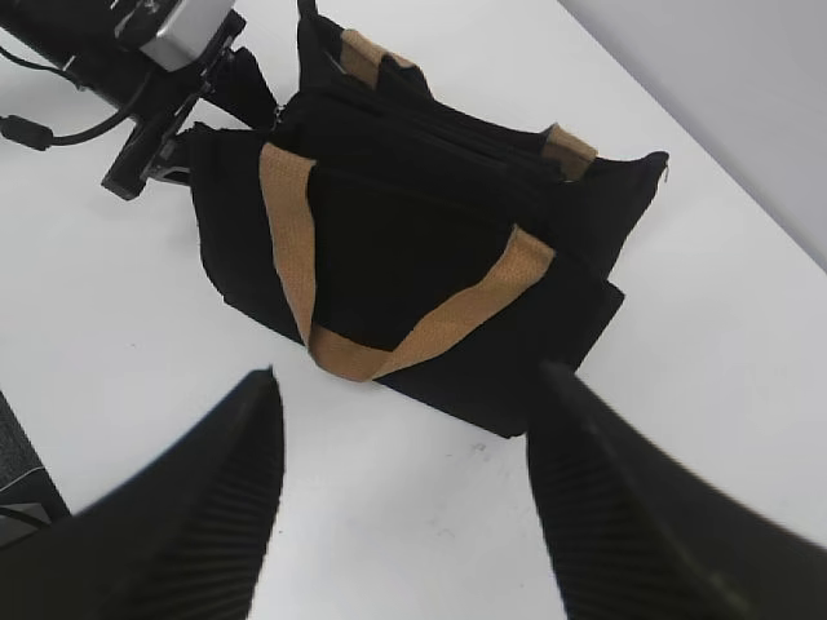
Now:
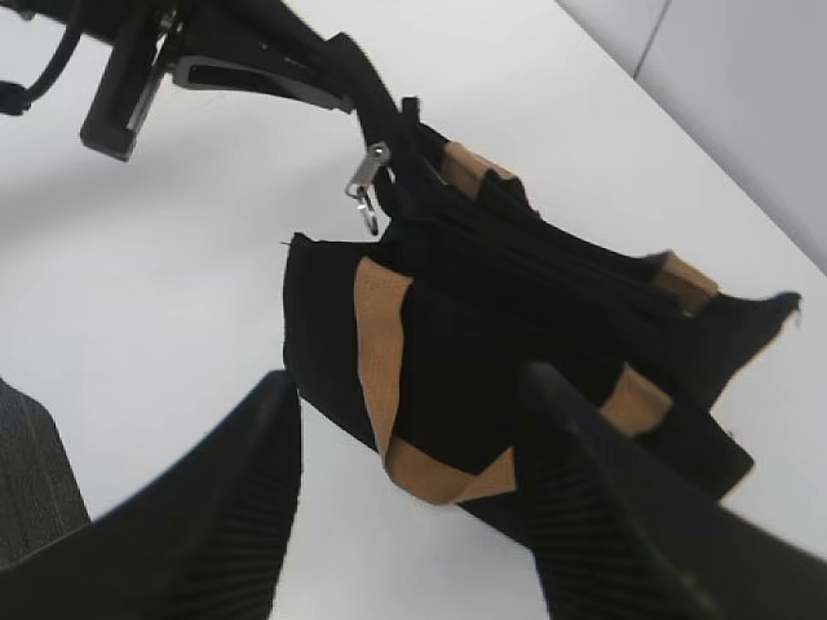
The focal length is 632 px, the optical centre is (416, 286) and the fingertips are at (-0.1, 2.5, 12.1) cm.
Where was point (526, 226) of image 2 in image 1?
[424, 108]
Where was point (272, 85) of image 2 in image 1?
out of view
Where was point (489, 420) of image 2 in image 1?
[399, 297]
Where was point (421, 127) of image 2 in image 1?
[319, 18]
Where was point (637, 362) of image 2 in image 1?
[525, 223]
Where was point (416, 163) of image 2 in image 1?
[318, 56]
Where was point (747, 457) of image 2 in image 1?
[619, 293]
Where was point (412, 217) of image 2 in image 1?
[310, 99]
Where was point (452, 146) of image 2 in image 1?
[348, 33]
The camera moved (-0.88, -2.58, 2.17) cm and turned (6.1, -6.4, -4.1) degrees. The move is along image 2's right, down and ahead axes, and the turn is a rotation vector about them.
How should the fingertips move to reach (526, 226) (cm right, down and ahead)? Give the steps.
Same point in image 1: (424, 108)
Lens distortion: small
Without the rotation = (424, 108) rotated by (-6.1, 6.4, 4.1) degrees = (504, 181)
Shift in y = 181 − 226 = -45 px
Pixels from centre = 181 − 286 = -105 px
Depth = (focal length × move down − pixels from centre × move ahead) ÷ shift = (632 × (-2.58) − (-105) × 2.17) ÷ (-45) = (-1630.56 − (-227.85)) ÷ (-45) = -1402.71 ÷ (-45) = 31.2 cm
Right of the camera = (x − centre x) × depth ÷ focal length = (526 − 416) × 31.2 ÷ 632 = 5.4 cm
Down from the camera = (y − centre y) × depth ÷ focal length = (226 − 286) × 31.2 ÷ 632 = -3.0 cm
Offset = (right, down, depth) − fingertips = (5.4, -3.0, 31.2) − (-0.1, 2.5, 12.1) = (5.5, -5.5, 19.1) cm
Between the fingers? no
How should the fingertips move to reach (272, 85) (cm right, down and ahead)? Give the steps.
Same point in image 1: out of view, so can't triangulate
Depth ≈ 33.0 cm
Right of the camera = (x − centre x) × depth ÷ focal length = (272 − 416) × 33.0 ÷ 632 = -7.5 cm
Down from the camera = (y − centre y) × depth ÷ focal length = (85 − 286) × 33.0 ÷ 632 = -10.5 cm
Offset = (right, down, depth) − fingertips = (-7.5, -10.5, 33.0) − (-0.1, 2.5, 12.1) = (-7.4, -13.0, 20.9) cm
Between the fingers? no
